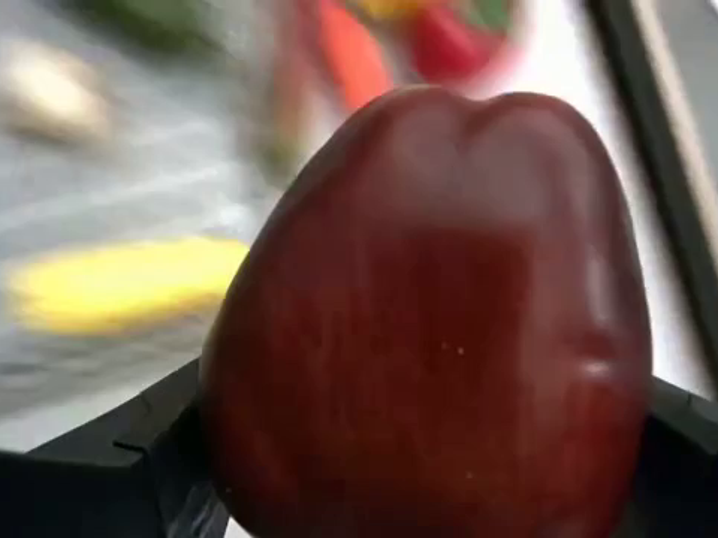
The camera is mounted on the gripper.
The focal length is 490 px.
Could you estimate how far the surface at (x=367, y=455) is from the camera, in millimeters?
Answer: 62 millimeters.
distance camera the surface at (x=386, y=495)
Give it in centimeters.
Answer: 6.1 centimeters.
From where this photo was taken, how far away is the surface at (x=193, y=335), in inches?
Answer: 11.0 inches.
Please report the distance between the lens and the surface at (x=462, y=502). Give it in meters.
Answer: 0.059 meters.
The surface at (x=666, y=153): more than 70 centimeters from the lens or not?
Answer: No.
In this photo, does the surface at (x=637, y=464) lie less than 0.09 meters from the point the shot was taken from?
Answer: Yes.
